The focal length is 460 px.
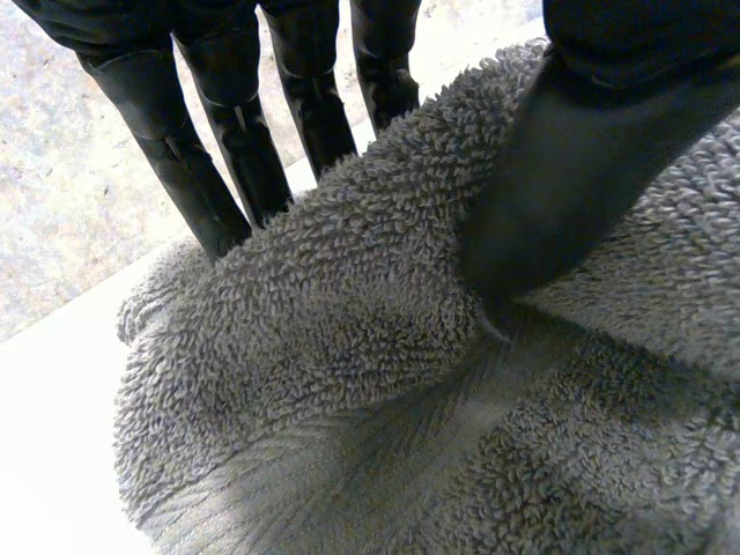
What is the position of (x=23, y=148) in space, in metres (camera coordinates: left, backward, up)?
(0.436, -0.564, 0.167)

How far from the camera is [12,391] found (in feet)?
1.532

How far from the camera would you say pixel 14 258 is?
1.901 ft

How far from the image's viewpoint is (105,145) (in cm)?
60.7

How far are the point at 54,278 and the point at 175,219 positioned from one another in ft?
0.569

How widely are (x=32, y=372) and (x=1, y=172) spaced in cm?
26.0

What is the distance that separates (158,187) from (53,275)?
0.595 ft

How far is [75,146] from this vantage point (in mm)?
590

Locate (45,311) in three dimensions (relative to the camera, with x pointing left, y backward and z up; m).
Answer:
(0.438, -0.606, -0.041)

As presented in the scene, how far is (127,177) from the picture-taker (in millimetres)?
627

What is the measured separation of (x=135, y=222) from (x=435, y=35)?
0.616 metres

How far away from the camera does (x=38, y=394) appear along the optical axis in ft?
1.478

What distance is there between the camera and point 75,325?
21.52 inches

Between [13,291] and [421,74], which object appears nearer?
[13,291]

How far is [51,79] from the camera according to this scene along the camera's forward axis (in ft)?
1.854

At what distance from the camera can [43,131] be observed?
0.570 m

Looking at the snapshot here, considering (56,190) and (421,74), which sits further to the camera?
(421,74)

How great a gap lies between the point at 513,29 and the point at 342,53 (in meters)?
0.410

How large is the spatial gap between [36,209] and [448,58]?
720 mm

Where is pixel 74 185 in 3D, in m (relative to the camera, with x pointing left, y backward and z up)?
(0.393, -0.597, 0.127)

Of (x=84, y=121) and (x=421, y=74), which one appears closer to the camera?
(x=84, y=121)
